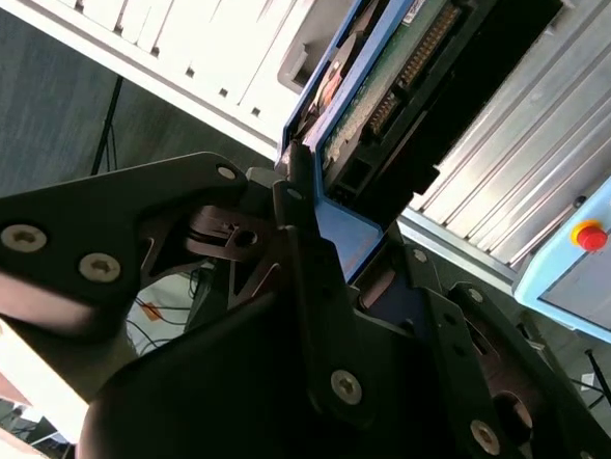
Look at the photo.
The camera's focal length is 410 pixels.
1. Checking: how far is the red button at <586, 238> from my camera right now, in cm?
47.3
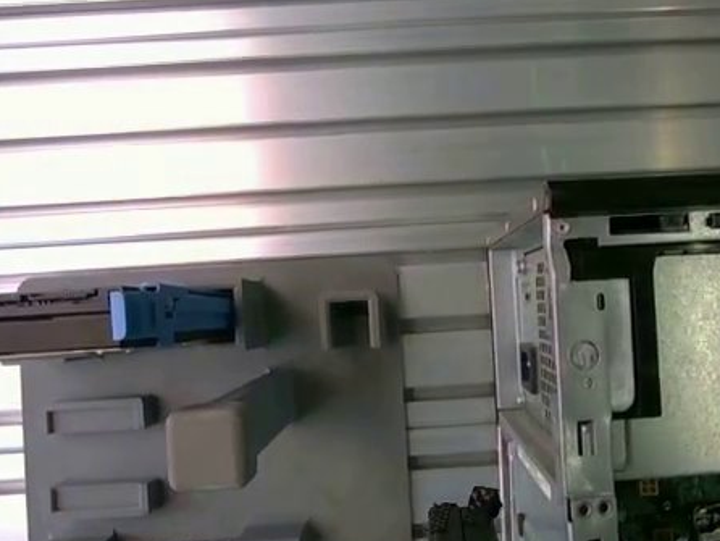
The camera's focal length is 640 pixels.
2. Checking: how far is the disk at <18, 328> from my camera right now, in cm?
23.0
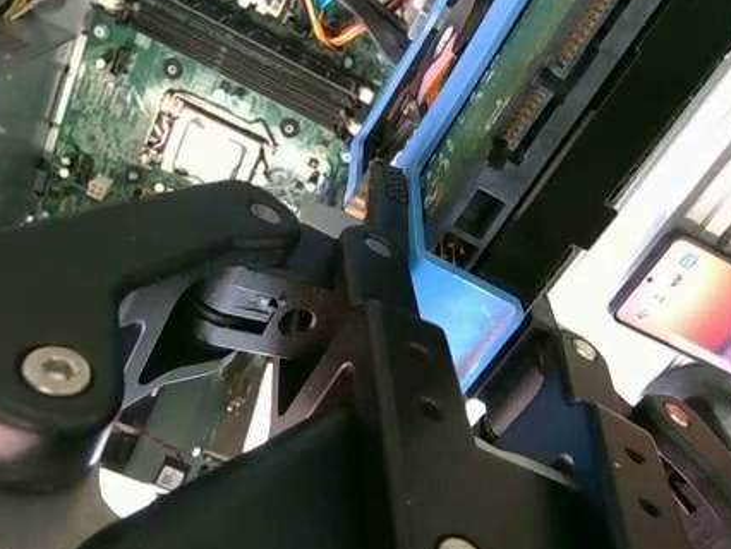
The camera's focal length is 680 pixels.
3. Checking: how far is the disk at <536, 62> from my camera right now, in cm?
12.4
